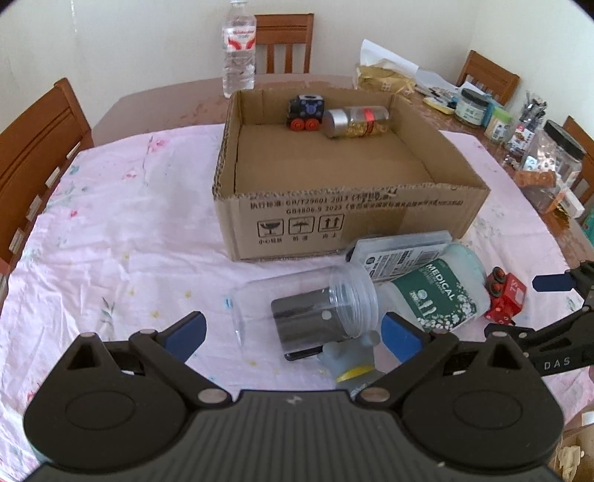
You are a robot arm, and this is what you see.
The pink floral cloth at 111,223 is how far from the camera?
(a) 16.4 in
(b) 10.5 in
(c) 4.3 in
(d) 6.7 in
b
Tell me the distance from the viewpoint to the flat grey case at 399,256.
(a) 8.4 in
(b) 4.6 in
a
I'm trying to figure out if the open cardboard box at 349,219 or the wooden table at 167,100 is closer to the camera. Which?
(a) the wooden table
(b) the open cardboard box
b
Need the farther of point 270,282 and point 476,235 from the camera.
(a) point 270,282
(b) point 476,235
b
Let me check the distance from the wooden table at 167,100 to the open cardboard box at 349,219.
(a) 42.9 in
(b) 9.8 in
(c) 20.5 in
c
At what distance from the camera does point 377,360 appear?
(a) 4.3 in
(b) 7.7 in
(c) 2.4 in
b
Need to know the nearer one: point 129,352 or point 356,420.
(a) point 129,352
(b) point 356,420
b
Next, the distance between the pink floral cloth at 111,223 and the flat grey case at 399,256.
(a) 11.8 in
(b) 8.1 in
a
